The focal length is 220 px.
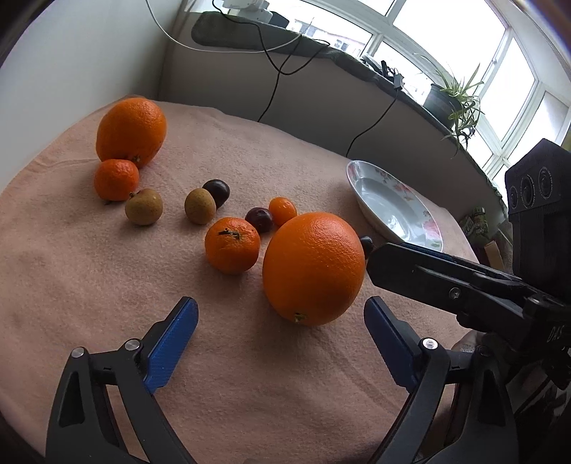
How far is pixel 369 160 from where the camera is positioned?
0.53m

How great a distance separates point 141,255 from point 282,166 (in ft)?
0.65

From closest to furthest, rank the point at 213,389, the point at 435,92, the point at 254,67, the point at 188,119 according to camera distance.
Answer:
the point at 213,389 < the point at 188,119 < the point at 254,67 < the point at 435,92

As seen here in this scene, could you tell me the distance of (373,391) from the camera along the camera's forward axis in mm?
119

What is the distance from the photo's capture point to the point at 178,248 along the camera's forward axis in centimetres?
14.2

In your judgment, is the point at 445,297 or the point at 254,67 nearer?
the point at 445,297

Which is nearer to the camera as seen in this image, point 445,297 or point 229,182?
point 445,297

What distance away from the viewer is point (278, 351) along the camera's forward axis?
122mm

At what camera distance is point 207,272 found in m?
0.14

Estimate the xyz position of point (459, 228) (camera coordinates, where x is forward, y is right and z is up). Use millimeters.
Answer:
(452, 485, 25)

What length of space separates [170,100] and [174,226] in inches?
17.34

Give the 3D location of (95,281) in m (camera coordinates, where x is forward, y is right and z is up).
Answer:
(0.099, -0.118, -0.028)

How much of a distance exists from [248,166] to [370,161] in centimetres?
42.8

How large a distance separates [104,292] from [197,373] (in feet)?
0.24

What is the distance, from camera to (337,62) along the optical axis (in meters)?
0.35

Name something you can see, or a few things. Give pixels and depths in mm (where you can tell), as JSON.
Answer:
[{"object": "potted plant", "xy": [453, 96]}, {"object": "flowered plate", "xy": [393, 203], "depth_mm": 316}, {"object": "dark cherry", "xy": [367, 245]}, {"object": "big orange", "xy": [314, 268], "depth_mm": 107}, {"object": "kumquat", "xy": [283, 210], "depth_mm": 189}, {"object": "cloth", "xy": [107, 286], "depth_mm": 103}]

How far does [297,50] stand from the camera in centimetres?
33.4

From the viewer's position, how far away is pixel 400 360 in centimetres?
6.8
